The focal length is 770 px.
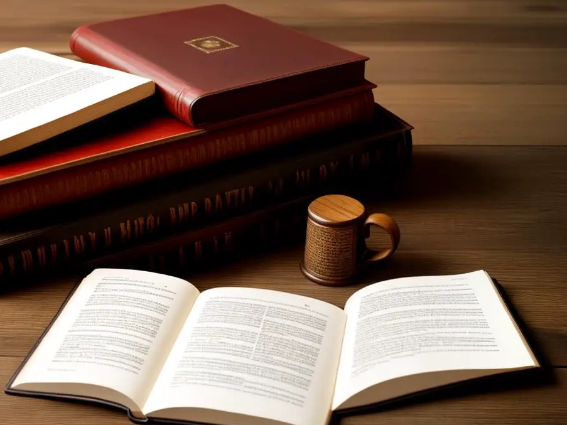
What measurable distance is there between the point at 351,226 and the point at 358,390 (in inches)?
9.2

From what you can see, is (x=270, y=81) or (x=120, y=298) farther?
(x=270, y=81)

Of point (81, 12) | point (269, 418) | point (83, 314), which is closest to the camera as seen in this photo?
point (269, 418)

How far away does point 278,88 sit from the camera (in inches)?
41.7

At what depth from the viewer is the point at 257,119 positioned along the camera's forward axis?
1054 millimetres

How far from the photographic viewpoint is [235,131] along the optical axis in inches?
41.0

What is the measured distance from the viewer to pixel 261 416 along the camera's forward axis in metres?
0.72

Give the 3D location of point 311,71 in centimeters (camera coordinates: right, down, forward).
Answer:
(4, -20, 108)

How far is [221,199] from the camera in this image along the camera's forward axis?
3.37ft

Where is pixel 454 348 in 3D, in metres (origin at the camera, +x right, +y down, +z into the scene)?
(0.18, 0.14, 0.81)

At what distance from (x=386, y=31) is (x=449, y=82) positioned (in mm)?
316

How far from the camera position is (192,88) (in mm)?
1002

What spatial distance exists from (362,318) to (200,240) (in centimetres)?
25

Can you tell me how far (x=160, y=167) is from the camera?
1.00 m

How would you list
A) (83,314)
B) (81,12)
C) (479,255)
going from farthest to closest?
1. (81,12)
2. (479,255)
3. (83,314)

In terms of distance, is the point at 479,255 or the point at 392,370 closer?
the point at 392,370

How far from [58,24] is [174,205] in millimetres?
1016

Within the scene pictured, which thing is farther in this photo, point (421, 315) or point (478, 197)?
point (478, 197)

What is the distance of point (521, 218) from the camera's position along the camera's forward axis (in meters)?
1.13

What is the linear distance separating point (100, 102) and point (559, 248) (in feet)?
2.10

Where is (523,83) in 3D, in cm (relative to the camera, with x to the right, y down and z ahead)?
(48, -26, 157)

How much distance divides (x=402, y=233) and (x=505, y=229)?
0.15 meters

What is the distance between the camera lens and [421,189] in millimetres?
1194
